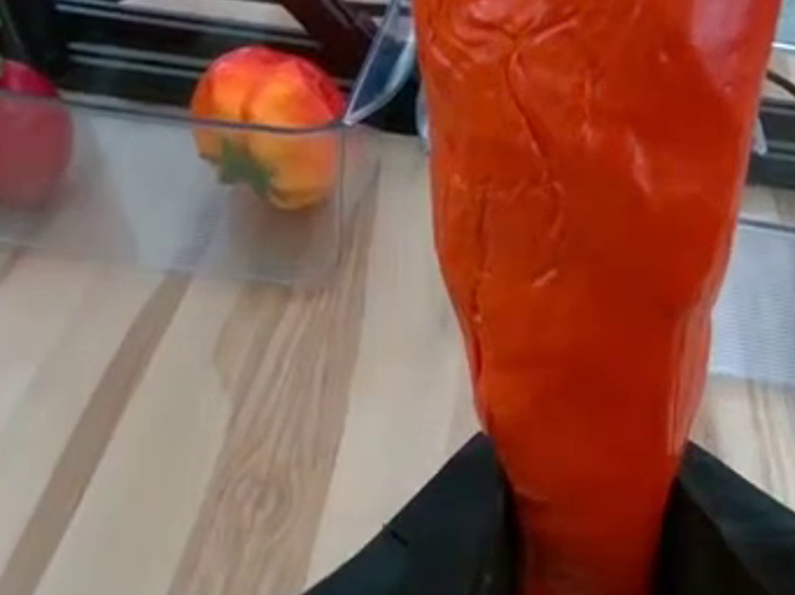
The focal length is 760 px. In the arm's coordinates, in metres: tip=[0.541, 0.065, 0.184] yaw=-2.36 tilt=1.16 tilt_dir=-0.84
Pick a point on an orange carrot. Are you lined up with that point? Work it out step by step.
Orange carrot: at (595, 15)
Going straight down, the gripper lands at: (576, 468)
Offset right in the picture: about -0.009 m, ignoring height (the point only appears right of the landing spot because of the viewpoint)
Offset up in the picture: about 0.001 m
Picture right, in the arm's axes = (cos(yaw), sin(yaw)) = (cos(-2.36), sin(-2.36)) = (-0.710, -0.704)
Picture up, in the arm's axes = (-sin(yaw), cos(yaw)) = (0.704, -0.710)
Move = offset right * picture right + offset up * picture up = -0.009 * (-0.710, -0.704) + 0.001 * (0.704, -0.710) = (0.007, 0.006) m
Target = tip + move = (0.541, 0.065) + (0.007, 0.006) = (0.548, 0.071) m
Distance to move = sqrt(0.007^2 + 0.006^2) = 0.009 m
Lined up (within 0.02 m)? 0.009 < 0.02, so yes
